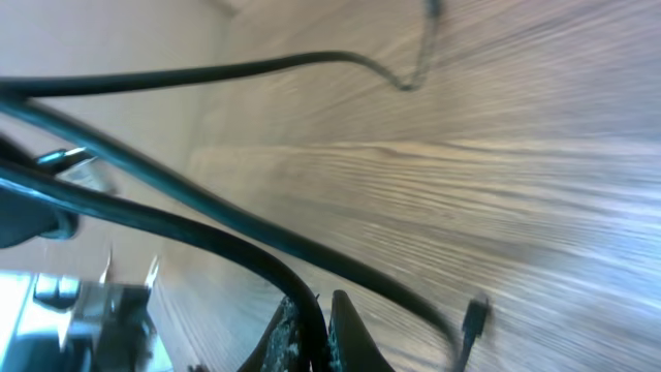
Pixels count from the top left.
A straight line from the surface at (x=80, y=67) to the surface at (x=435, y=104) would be 80.6 cm long.
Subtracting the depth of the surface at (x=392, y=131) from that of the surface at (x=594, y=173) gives -13.2 cm.
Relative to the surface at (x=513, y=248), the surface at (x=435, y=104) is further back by 7.7 cm.
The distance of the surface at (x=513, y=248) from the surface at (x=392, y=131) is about 15.5 cm.
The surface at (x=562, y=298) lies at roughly 19.3 cm from the camera.
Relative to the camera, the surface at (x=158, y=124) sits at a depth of 84.8 cm.
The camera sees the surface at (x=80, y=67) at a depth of 73.8 cm.
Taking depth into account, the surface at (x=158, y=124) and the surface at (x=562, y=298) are 89.3 cm apart.
